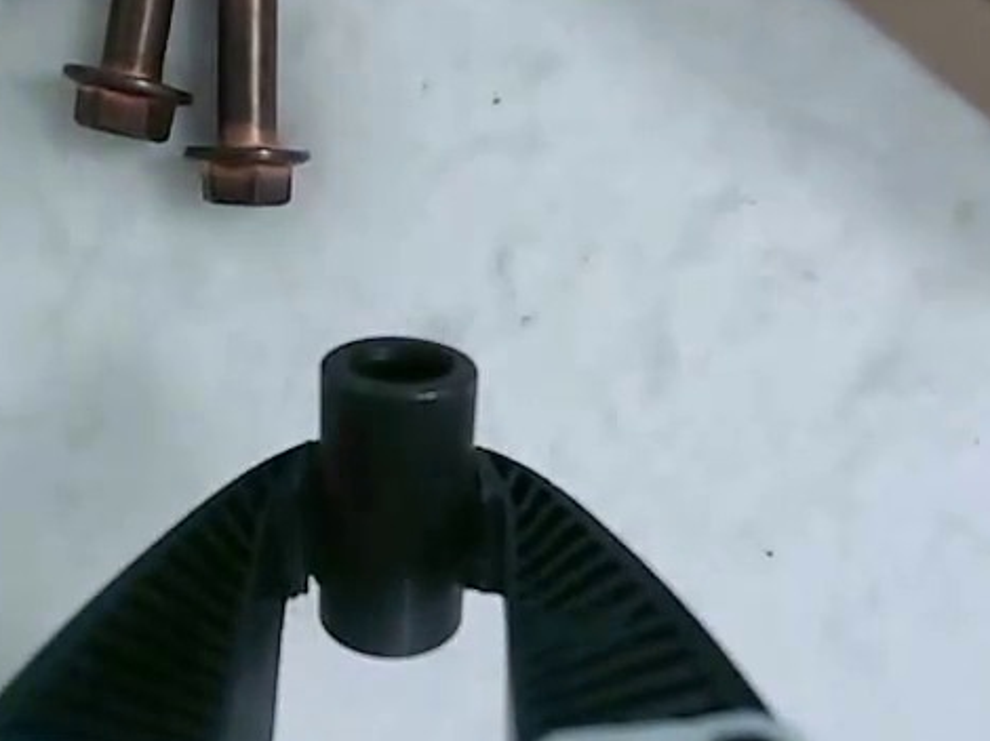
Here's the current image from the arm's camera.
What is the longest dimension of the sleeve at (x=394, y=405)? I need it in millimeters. 42
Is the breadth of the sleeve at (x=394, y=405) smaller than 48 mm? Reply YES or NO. YES
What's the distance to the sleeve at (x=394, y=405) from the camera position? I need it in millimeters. 111
